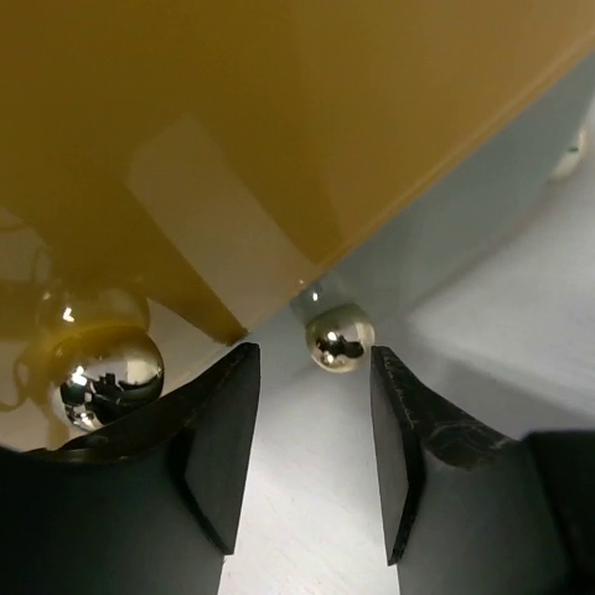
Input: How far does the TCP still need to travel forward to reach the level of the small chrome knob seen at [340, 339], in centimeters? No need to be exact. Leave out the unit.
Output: 1
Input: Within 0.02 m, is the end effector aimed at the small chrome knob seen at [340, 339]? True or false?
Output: True
